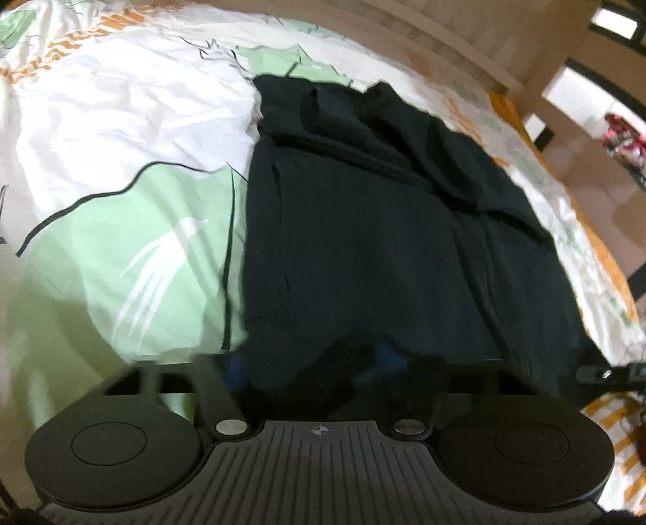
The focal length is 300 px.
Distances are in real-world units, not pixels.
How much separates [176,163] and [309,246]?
4.11 inches

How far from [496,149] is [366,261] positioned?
0.617 metres

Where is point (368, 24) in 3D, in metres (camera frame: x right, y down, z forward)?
(0.185, -0.933, 0.842)

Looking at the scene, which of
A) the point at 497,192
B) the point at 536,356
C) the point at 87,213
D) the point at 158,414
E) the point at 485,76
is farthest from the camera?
the point at 485,76

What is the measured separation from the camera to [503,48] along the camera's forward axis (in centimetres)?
85.0

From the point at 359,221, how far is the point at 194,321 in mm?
130

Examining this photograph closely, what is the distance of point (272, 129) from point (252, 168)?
2.34 inches

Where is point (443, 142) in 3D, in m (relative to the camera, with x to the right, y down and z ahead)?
(0.141, -0.147, 0.299)

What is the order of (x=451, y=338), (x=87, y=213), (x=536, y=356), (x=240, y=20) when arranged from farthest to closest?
(x=240, y=20) > (x=536, y=356) > (x=451, y=338) > (x=87, y=213)

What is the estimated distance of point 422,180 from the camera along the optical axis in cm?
27.8

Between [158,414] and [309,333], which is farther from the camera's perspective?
[309,333]

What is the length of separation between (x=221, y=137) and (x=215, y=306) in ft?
0.508

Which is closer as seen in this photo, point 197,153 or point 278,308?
point 278,308

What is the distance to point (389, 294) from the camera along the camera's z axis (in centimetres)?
17.7

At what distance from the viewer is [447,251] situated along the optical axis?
0.230 meters

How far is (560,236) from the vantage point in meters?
0.423

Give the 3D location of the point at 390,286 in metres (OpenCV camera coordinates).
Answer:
(0.044, 0.010, 0.181)

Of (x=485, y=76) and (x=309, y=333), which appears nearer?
(x=309, y=333)

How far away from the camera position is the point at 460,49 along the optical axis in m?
0.885

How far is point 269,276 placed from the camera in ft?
0.507

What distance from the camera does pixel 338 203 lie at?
21.3 cm

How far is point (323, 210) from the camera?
20.1cm

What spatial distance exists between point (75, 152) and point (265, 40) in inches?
19.95
